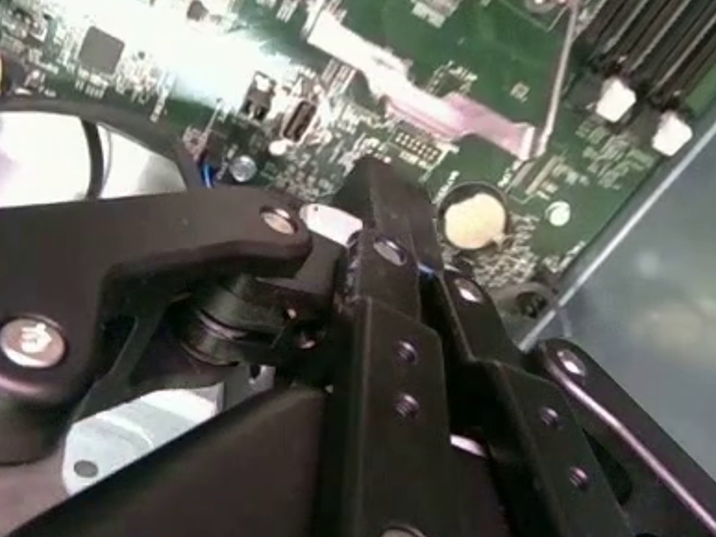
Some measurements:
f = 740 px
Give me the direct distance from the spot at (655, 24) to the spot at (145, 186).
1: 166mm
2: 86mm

1

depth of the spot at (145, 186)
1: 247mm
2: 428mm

1

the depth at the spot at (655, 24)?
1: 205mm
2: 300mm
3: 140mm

1

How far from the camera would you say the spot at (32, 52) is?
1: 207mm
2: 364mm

1

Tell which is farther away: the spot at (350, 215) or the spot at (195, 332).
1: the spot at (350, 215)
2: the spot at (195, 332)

1

